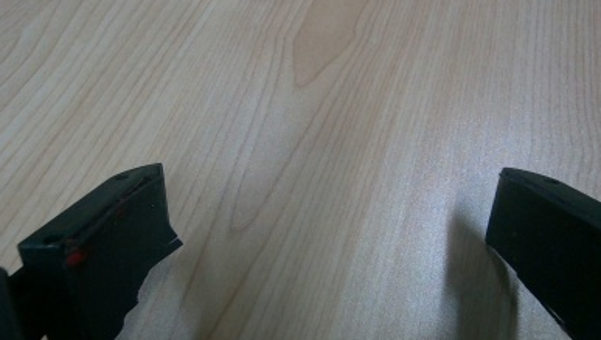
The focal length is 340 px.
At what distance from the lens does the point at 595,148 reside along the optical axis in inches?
4.35

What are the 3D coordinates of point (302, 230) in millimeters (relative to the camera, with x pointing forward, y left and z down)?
(104, 0, 19)

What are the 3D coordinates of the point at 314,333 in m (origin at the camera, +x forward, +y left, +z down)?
(0.091, -0.004, 0.044)

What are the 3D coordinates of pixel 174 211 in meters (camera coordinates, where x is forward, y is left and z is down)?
(0.108, 0.041, 0.014)

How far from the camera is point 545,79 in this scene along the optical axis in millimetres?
123

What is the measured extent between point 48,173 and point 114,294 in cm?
7.5

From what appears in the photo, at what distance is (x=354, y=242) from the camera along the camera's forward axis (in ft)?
0.331

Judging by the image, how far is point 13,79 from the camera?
0.138 metres

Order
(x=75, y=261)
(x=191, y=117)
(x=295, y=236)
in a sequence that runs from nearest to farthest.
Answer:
(x=75, y=261) < (x=295, y=236) < (x=191, y=117)

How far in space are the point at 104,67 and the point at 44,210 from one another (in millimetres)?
62

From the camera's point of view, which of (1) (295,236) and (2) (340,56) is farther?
(2) (340,56)

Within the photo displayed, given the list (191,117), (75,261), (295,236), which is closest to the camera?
(75,261)

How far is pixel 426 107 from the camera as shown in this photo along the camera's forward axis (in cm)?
12.0

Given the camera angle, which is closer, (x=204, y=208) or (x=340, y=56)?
(x=204, y=208)

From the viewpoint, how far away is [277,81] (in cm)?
12.9

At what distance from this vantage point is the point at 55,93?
133 mm

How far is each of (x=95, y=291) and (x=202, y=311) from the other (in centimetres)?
3.8

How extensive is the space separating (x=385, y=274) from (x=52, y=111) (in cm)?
13.6

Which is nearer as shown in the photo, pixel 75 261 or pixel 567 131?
pixel 75 261

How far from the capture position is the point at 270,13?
0.146m

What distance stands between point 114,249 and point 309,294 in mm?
53

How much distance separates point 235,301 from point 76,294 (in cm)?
4.5

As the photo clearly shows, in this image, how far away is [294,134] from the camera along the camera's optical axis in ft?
0.389
